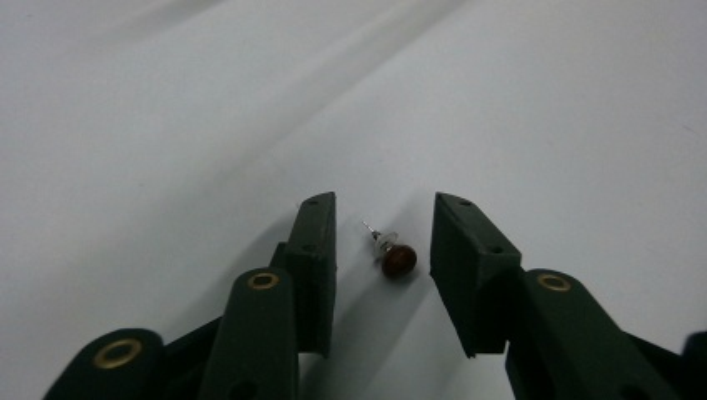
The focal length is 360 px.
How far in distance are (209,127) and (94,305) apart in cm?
6.6

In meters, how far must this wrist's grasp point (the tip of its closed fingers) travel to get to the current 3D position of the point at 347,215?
0.015

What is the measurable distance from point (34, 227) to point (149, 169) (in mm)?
35

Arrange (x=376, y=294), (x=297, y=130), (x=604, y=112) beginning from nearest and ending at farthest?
1. (x=376, y=294)
2. (x=297, y=130)
3. (x=604, y=112)

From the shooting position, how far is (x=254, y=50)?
147mm

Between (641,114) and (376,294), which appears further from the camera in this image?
(641,114)

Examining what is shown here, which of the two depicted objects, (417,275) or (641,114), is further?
(641,114)

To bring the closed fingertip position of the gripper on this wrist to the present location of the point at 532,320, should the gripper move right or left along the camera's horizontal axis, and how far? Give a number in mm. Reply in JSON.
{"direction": "right", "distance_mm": 21}

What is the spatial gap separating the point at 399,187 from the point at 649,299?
0.096 m

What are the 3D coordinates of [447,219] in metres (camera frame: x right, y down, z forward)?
(0.023, 0.005, 0.087)

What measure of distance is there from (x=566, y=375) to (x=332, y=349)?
0.224 feet

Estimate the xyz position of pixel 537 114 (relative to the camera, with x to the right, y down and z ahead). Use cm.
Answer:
(7.9, -3.7, 15.5)

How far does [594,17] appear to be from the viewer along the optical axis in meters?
0.189

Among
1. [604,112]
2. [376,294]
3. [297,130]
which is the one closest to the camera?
[376,294]

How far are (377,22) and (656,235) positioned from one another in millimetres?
144

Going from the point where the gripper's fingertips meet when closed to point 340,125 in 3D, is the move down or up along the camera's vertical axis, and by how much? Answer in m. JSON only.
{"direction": "up", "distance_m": 0.036}

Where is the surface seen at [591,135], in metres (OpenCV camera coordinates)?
(0.102, -0.028, 0.154)

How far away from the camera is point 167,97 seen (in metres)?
0.132

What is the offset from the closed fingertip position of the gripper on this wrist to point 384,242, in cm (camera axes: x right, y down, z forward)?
(0.1, 0.7, 0.7)

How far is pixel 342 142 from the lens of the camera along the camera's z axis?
135 millimetres

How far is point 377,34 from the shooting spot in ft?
0.528

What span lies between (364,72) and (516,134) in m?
0.068

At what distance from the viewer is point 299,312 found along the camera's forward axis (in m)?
0.074

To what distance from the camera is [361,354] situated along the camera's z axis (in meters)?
0.106

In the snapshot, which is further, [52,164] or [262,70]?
[262,70]

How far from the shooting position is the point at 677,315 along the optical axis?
4.93 inches

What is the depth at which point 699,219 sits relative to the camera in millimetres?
144
